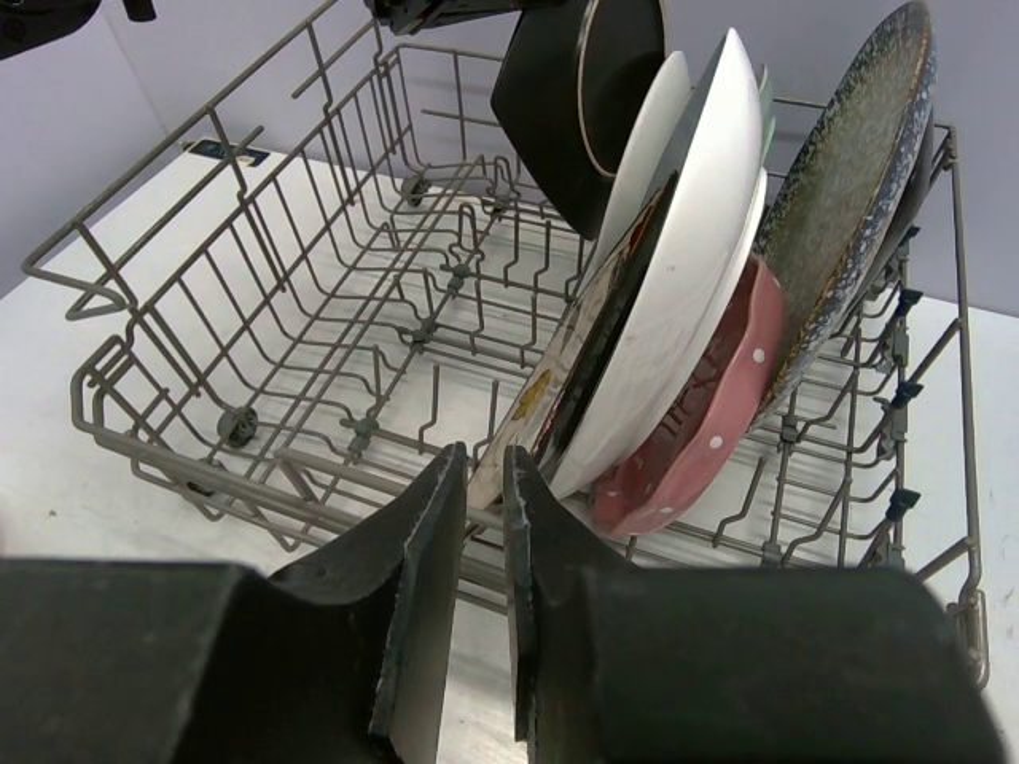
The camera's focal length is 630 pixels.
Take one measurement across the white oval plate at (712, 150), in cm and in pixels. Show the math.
Physical span ~ 16.8 cm
Opposite edges: (618, 460), (750, 64)
Span in the image = sqrt((750 - 618)**2 + (460 - 64)**2) = 417 px
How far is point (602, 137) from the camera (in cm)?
39.2
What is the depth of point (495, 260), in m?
0.620
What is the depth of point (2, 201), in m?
0.665
